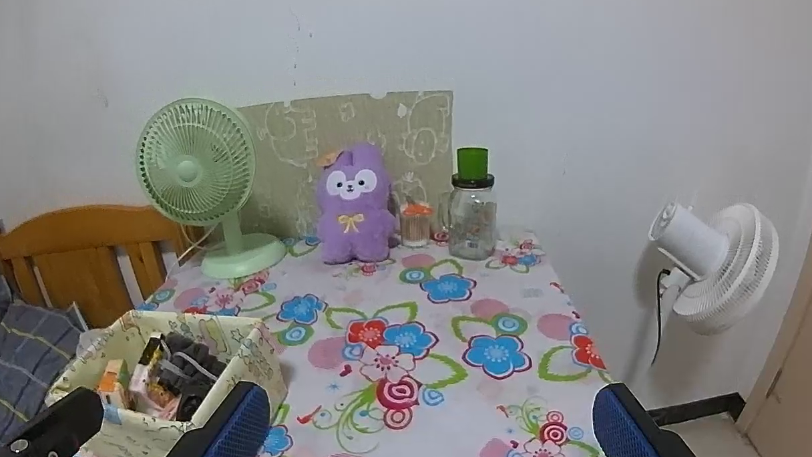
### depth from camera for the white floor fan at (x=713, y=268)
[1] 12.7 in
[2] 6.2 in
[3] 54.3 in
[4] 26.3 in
[4] 26.3 in

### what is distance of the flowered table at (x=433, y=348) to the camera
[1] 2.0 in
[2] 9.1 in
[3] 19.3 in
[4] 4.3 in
[3] 19.3 in

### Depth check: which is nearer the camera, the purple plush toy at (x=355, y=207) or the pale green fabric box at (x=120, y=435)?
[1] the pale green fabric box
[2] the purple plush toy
[1] the pale green fabric box

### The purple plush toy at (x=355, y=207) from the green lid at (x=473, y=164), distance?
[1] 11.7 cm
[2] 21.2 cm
[2] 21.2 cm

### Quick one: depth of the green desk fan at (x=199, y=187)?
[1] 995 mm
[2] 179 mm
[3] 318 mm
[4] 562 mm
[4] 562 mm

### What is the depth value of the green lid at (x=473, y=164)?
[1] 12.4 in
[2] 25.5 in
[2] 25.5 in

